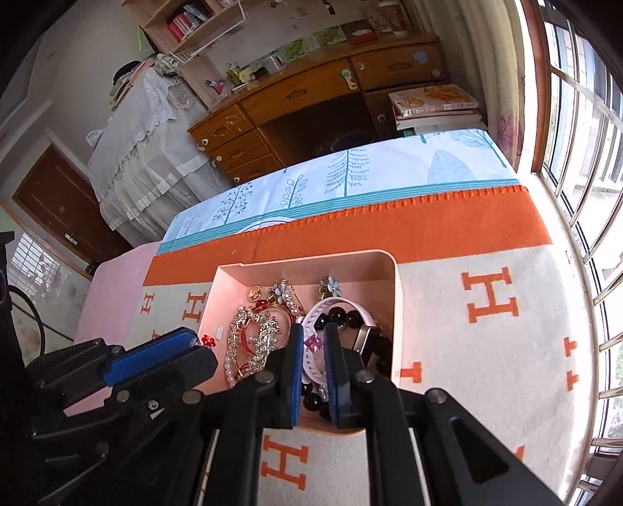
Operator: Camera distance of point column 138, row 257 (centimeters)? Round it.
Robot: 85 cm
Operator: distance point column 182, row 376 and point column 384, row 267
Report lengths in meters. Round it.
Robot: 0.16 m
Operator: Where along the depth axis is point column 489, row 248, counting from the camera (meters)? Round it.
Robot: 0.17 m
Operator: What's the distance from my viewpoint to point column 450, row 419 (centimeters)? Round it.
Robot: 5 cm
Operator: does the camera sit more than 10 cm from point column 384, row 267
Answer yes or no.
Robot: yes
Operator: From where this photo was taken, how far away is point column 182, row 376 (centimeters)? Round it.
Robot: 9 cm
